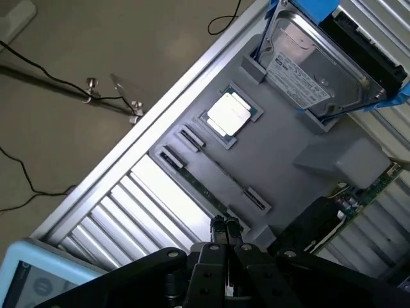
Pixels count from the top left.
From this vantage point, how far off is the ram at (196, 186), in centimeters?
~29.9 centimeters

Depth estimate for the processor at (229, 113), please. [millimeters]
~303 millimeters

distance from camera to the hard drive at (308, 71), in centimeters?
~21.2 centimeters

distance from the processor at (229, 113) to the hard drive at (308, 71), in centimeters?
~11.0 centimeters

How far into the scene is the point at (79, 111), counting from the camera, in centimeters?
~121.6 centimeters

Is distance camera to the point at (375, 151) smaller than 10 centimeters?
Nope

